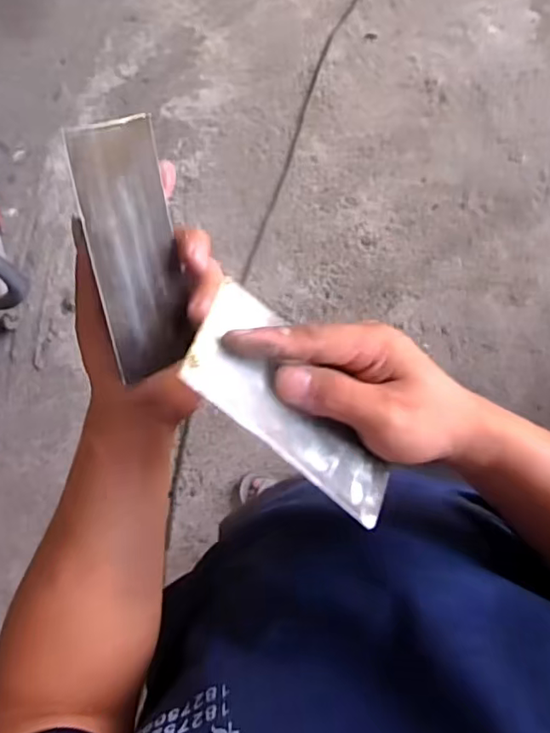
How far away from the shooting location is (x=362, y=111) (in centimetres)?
143.3

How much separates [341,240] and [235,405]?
1.196 m

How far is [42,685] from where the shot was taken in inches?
13.10

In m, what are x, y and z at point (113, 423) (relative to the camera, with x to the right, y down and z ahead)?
(-0.092, 0.032, 0.332)

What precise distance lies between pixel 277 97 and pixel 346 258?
1.426 ft

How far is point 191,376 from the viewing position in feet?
0.913

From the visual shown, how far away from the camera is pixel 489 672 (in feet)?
0.825

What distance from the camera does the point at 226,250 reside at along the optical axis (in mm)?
1452

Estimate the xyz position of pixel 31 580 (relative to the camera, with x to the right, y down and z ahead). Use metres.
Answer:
(-0.149, 0.131, 0.356)

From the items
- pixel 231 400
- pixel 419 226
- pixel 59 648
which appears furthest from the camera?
pixel 419 226

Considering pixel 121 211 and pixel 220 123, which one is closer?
pixel 121 211

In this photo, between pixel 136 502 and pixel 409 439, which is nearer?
pixel 409 439

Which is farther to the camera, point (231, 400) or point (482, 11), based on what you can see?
point (482, 11)

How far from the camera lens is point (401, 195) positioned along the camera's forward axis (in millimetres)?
1416

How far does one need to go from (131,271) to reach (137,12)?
1.463m

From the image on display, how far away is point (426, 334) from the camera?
4.605 feet

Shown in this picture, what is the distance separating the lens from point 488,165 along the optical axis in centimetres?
141.0

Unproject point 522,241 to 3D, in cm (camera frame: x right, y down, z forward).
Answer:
(59.8, -30.3, 140.8)

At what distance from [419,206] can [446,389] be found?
3.881ft

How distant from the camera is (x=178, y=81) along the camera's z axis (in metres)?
1.470

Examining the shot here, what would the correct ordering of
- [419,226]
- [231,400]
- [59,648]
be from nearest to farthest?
1. [231,400]
2. [59,648]
3. [419,226]

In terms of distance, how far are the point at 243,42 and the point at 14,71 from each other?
593 millimetres

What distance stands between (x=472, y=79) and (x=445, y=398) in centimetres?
137.3
